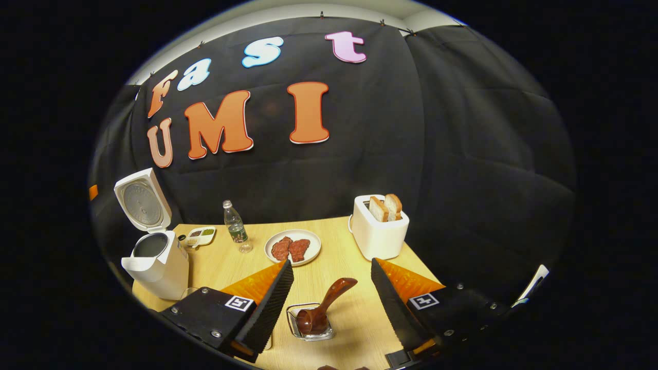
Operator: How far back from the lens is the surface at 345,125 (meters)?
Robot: The camera is separated from the surface at 345,125 by 0.652 m.
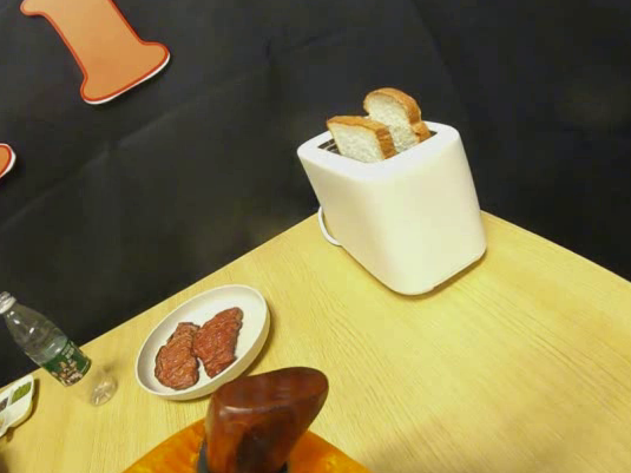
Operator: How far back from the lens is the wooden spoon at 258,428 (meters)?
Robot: The camera is separated from the wooden spoon at 258,428 by 0.083 m.
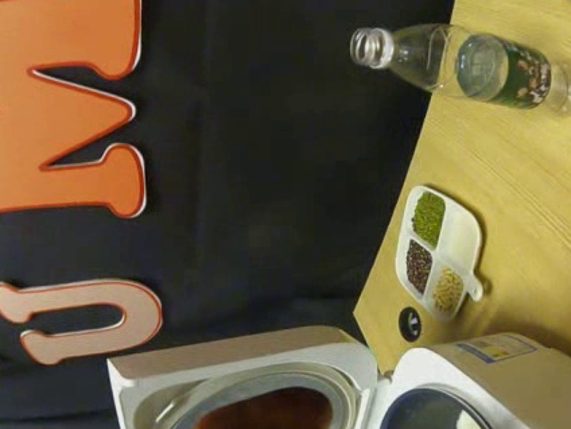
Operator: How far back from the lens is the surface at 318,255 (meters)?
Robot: The camera is separated from the surface at 318,255 by 0.772 m.
